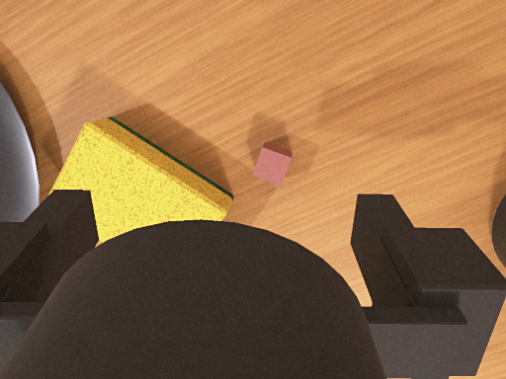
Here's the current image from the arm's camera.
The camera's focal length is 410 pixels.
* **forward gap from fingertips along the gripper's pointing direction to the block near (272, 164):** 86 mm.
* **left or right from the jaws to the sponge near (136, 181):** Left.
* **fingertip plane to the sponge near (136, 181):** 78 mm.
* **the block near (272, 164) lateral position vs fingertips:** Right 23 mm.
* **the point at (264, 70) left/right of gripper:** Right.
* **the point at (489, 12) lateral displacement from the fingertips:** Right 146 mm.
